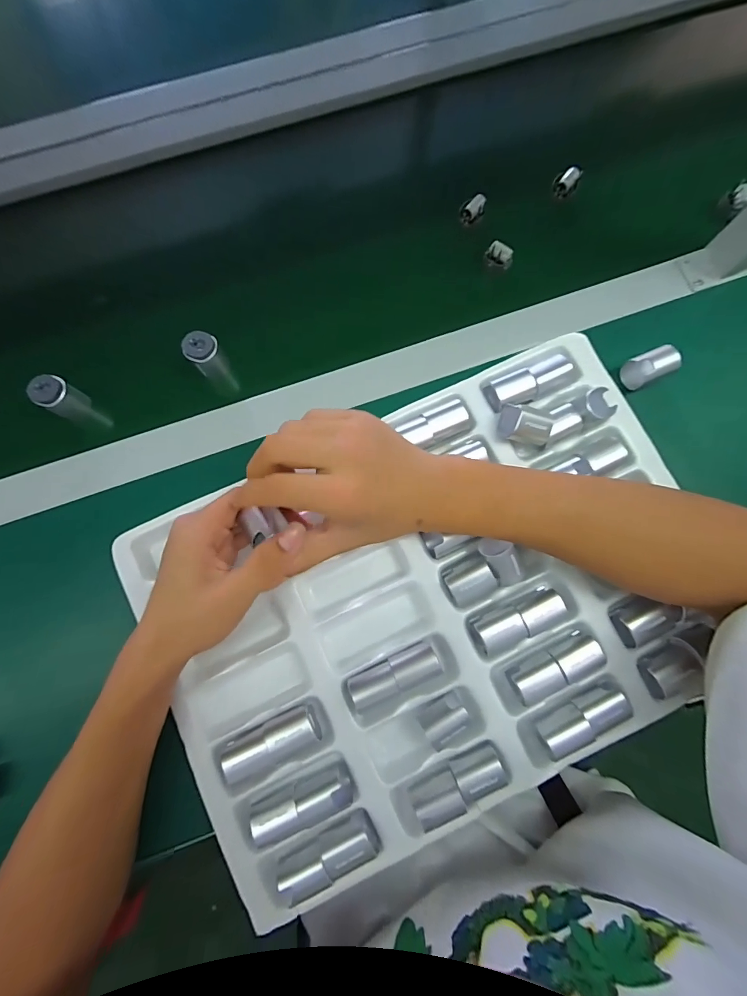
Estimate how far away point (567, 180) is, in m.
0.41
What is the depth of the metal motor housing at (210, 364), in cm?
39.0
